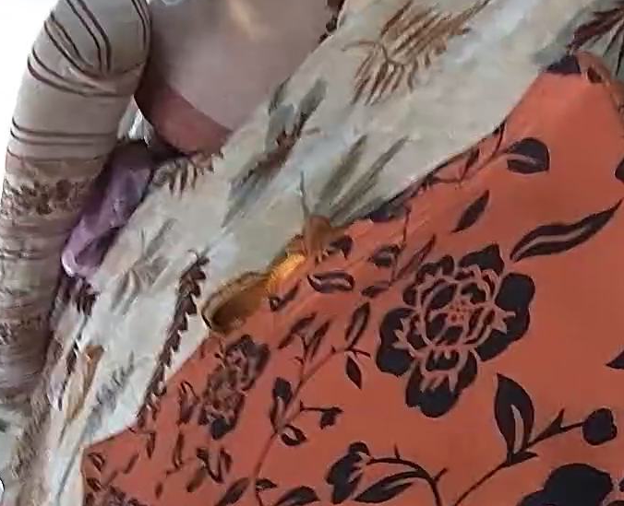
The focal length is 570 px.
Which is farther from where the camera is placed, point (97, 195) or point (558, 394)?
point (97, 195)

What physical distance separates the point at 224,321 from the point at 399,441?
22.7 cm

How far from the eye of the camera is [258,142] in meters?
0.613

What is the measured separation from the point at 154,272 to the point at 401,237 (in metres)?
0.464

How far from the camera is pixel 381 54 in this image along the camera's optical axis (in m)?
0.470

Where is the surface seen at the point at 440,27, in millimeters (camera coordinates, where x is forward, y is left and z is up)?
(422, -99, 185)

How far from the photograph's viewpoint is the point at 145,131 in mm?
819

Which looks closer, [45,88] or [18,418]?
[45,88]

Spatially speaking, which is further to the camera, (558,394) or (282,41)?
(282,41)

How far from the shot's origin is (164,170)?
2.509ft

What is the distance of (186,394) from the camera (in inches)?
15.45

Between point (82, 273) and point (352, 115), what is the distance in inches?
21.30

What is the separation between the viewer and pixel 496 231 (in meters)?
0.227

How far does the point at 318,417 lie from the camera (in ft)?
0.825

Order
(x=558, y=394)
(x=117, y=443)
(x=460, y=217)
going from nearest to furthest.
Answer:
1. (x=558, y=394)
2. (x=460, y=217)
3. (x=117, y=443)

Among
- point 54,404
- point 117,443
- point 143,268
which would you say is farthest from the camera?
point 54,404

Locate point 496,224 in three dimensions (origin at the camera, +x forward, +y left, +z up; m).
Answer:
(0.230, -0.077, 0.014)

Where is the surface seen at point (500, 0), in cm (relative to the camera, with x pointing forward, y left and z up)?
(36.5, -13.1, 18.8)

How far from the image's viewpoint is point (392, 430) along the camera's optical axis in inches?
8.27

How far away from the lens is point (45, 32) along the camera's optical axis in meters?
0.590

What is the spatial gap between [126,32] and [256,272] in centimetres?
40.2

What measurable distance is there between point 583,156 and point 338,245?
15.5 centimetres

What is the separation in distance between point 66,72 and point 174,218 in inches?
9.30
